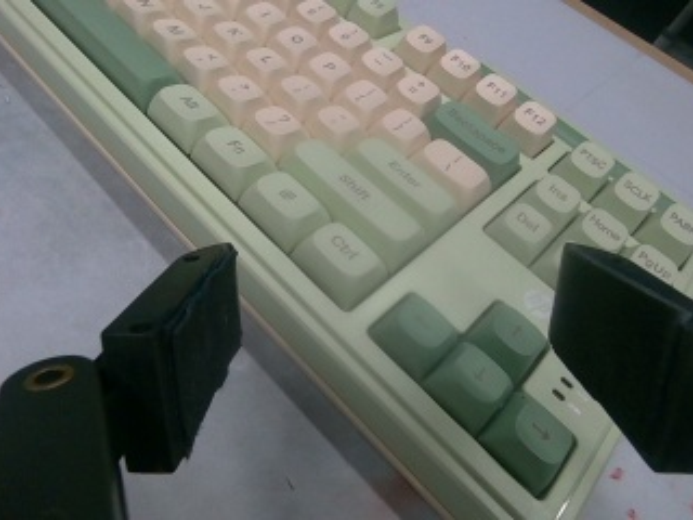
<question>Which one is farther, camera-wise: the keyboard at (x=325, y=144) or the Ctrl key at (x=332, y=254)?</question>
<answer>Farther: the keyboard</answer>
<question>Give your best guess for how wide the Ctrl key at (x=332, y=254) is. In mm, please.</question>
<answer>Somewhere near 21mm.</answer>
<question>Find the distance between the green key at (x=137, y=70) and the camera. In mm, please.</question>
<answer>About 152mm from the camera.</answer>
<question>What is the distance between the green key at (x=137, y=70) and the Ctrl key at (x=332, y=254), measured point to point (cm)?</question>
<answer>approx 9.1cm</answer>
